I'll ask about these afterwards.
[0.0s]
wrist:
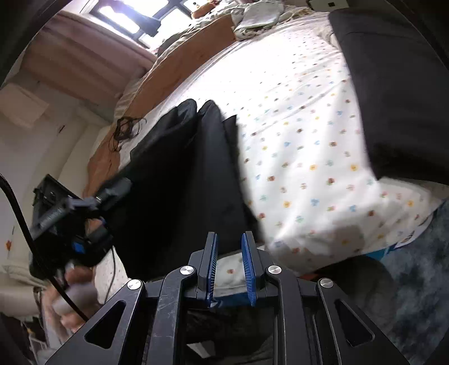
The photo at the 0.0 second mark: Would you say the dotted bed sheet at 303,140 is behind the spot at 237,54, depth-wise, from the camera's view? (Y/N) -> N.
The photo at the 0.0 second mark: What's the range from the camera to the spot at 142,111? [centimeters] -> Approximately 81.9 cm.
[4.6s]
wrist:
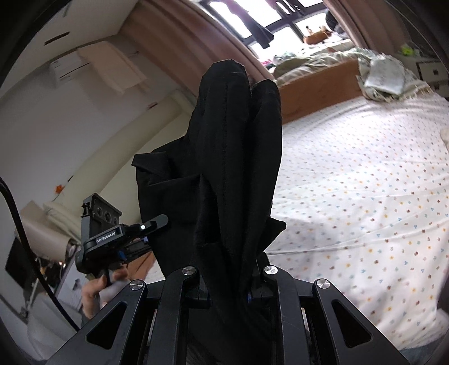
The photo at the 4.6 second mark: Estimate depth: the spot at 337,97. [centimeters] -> Approximately 64.3 cm.
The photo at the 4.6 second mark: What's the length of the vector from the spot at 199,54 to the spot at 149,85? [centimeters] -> Approximately 65.0 cm.
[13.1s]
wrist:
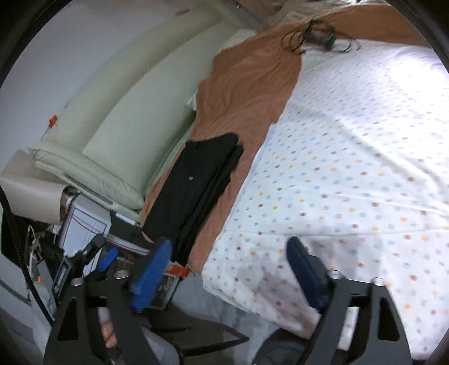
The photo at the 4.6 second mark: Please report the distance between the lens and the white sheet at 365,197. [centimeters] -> Approximately 30.0 cm.
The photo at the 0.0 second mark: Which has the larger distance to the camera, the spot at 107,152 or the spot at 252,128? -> The spot at 107,152.
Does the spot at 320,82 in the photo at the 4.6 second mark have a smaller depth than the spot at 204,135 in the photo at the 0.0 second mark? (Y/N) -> N.
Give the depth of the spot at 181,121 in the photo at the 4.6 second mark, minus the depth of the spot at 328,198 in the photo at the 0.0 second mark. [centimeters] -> 153.7 cm.
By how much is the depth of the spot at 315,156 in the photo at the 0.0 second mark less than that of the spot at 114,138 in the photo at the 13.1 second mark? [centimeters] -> 57.8 cm.
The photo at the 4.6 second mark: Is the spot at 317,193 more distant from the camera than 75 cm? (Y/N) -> N.
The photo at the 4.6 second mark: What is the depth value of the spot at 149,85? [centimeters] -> Approximately 151.1 cm.
